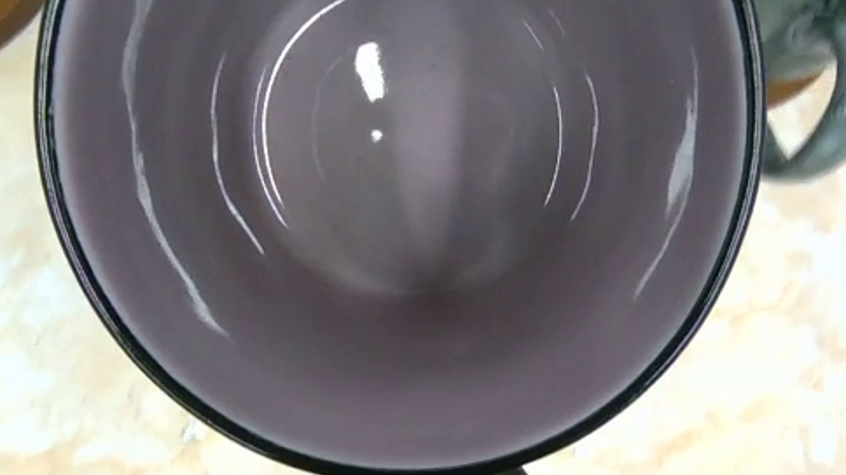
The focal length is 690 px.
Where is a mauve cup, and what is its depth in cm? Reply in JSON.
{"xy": [401, 182], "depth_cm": 11.8}
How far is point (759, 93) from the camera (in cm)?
8.4
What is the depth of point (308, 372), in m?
0.099
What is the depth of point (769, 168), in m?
0.207
